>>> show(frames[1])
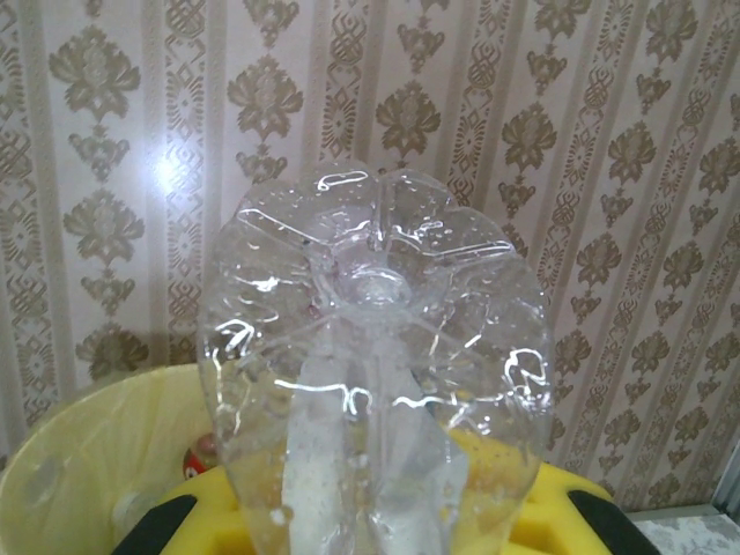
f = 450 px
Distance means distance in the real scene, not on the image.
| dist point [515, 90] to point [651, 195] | 9.3 inches |
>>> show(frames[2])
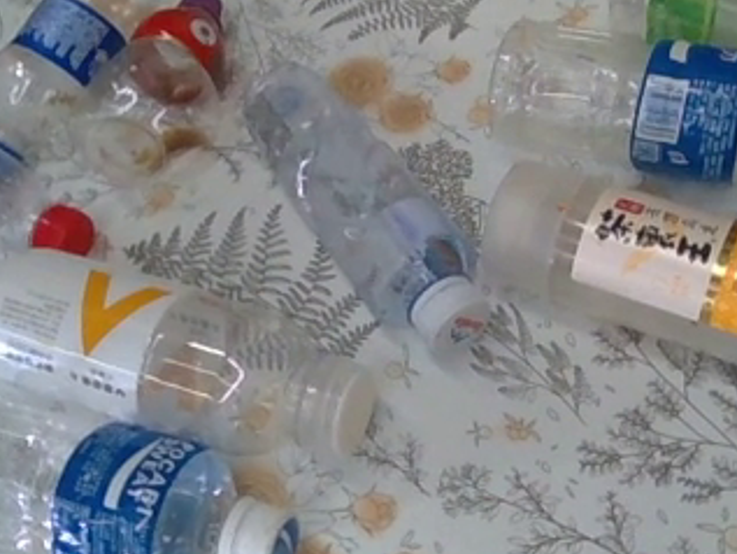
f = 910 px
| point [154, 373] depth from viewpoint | 15.2 inches |
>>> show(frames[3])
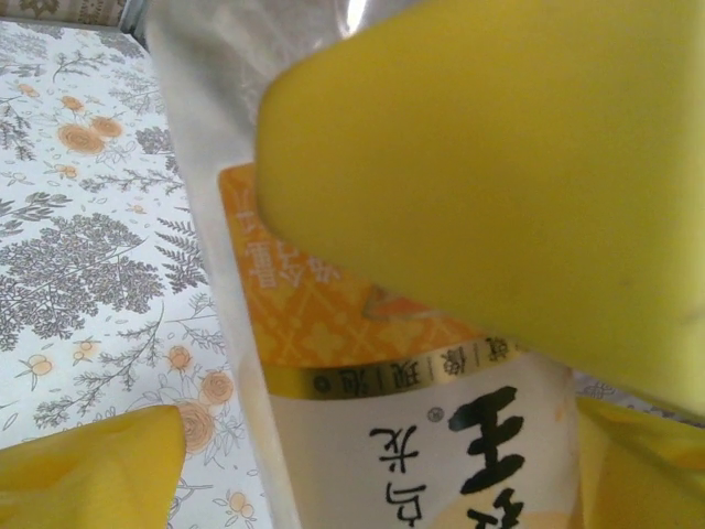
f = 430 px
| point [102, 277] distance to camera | 13.7 inches |
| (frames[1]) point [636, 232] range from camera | 22.6 inches |
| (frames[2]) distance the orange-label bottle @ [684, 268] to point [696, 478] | 3.4 inches |
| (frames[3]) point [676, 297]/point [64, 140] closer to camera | point [676, 297] |
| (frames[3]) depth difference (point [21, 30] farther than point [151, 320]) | 4.5 inches |
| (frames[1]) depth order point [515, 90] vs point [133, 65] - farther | point [515, 90] |
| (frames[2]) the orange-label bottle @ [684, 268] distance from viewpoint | 13.9 inches |
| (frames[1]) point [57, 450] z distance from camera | 13.8 inches |
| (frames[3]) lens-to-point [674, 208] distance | 1.1 inches |
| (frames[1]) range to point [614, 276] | 23.2 inches |
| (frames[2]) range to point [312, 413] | 14.6 inches |
